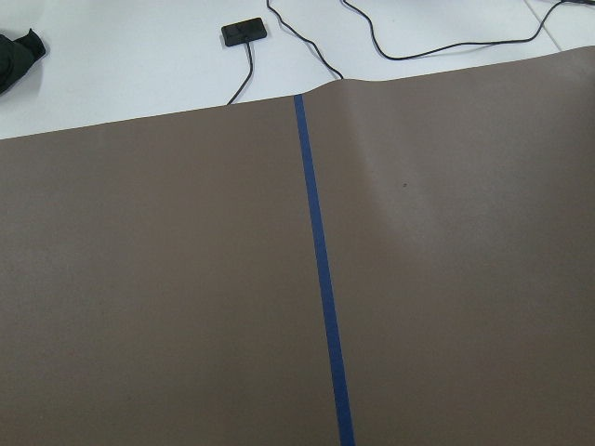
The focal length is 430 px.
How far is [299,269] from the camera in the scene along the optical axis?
0.384 meters

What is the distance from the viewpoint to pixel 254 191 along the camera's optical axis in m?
0.435

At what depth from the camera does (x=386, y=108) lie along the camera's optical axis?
1.565 ft

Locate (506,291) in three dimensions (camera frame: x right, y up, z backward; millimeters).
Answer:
(171, -55, -354)

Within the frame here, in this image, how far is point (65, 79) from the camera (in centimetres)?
74.7

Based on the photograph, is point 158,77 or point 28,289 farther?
point 158,77

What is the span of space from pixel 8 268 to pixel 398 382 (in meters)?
0.377

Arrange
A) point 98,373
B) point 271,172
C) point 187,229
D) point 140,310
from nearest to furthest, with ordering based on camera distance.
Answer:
point 98,373 → point 140,310 → point 187,229 → point 271,172

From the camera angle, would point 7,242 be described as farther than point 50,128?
No

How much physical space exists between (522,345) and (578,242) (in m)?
0.112

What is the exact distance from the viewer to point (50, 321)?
38.3cm

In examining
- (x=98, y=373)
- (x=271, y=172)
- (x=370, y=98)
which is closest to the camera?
(x=98, y=373)

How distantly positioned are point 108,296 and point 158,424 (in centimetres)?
12.5

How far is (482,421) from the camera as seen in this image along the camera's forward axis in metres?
0.306

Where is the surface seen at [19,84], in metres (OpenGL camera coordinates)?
(-0.486, 0.247, -0.751)

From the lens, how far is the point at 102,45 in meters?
0.788

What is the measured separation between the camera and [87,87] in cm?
72.8

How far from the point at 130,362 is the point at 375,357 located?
0.654ft

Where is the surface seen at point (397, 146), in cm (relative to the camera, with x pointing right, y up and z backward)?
(10.3, 8.1, -44.7)

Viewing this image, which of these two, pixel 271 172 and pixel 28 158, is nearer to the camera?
pixel 271 172

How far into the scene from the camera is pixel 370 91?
492 millimetres

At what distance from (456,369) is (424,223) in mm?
131

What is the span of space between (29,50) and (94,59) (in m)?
0.119
